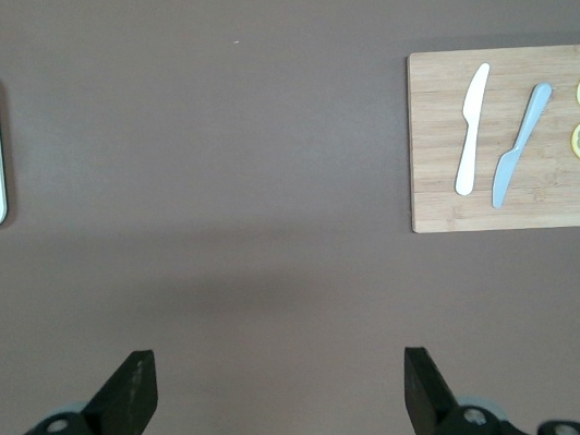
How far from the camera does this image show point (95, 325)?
2.032ft

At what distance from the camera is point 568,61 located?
1.727 feet

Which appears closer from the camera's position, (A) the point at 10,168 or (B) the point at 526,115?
(B) the point at 526,115

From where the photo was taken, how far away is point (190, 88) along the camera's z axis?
22.53 inches

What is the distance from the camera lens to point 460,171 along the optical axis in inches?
21.64

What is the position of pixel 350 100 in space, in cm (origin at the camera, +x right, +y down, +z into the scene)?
(8.2, -15.7, 56.0)

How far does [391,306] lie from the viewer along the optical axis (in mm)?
589

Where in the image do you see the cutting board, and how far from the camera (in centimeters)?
(533, 201), 55.1 centimeters

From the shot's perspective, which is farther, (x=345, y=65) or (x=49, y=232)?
(x=49, y=232)

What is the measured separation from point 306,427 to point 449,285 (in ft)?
0.954

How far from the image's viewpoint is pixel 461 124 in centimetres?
54.3

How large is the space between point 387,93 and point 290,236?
234mm

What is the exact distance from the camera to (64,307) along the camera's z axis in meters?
0.619

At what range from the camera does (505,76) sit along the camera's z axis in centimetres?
53.3

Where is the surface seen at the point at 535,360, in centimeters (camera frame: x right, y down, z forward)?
(34.8, 20.2, 58.5)

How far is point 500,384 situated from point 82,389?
60.3cm

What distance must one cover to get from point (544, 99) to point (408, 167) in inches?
7.72

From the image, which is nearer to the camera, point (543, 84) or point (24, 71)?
point (543, 84)
